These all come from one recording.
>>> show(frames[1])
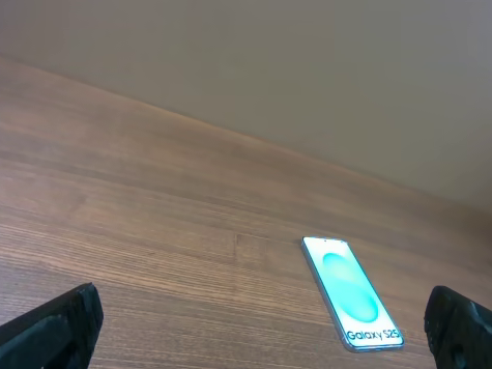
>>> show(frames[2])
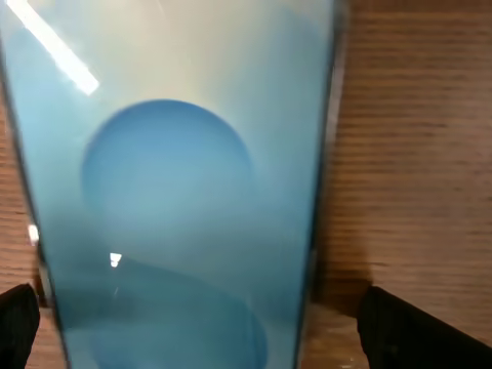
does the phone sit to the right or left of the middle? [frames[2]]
Left
